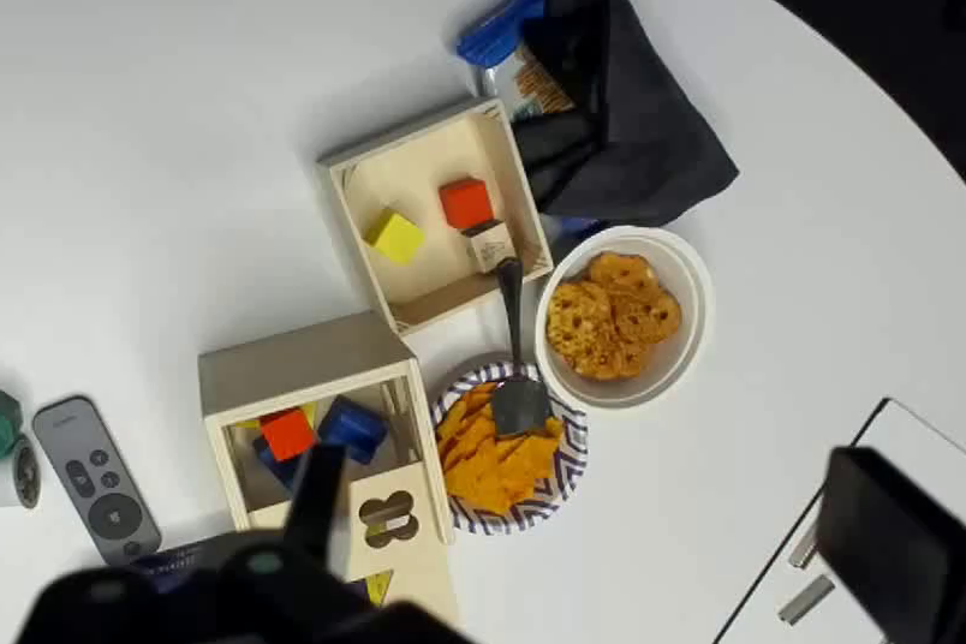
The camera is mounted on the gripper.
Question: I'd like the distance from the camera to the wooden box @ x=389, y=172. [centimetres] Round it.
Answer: 66 centimetres or so.

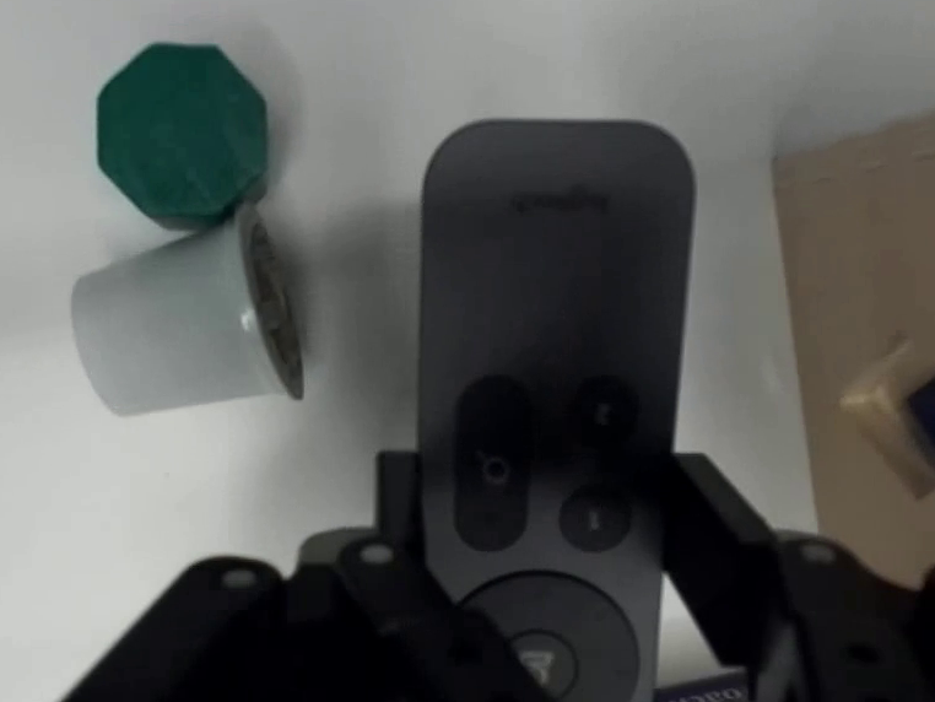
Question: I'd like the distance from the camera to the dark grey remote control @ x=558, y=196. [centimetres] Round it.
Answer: 15 centimetres or so.

